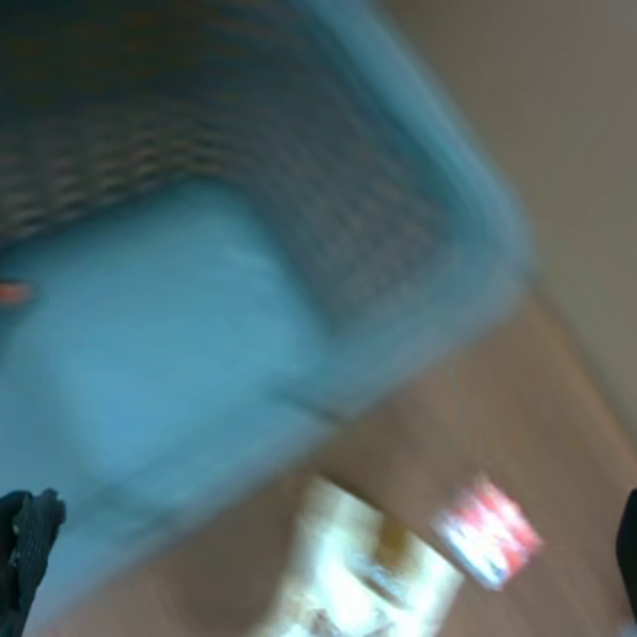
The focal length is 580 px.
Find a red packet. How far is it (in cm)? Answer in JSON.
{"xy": [483, 528], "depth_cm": 57.9}
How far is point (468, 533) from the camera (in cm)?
57.1
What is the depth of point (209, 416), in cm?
49.8
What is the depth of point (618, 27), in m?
0.48
